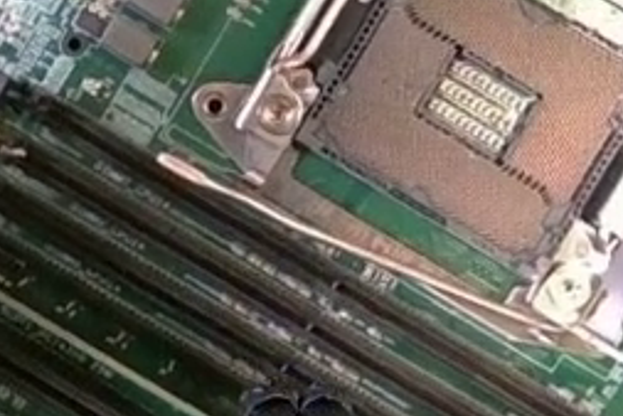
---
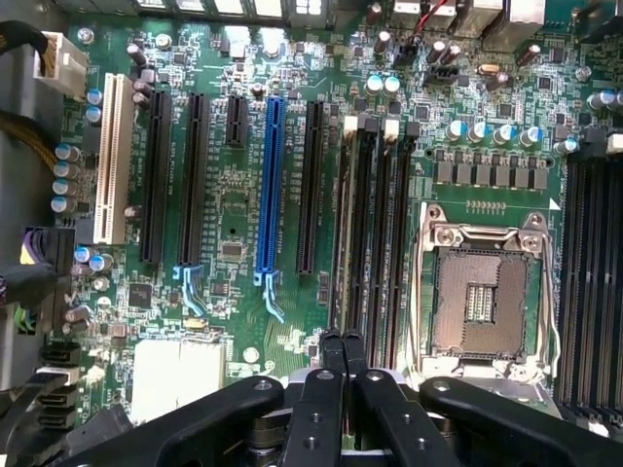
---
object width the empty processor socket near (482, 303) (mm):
47
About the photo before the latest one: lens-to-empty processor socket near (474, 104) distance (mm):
202
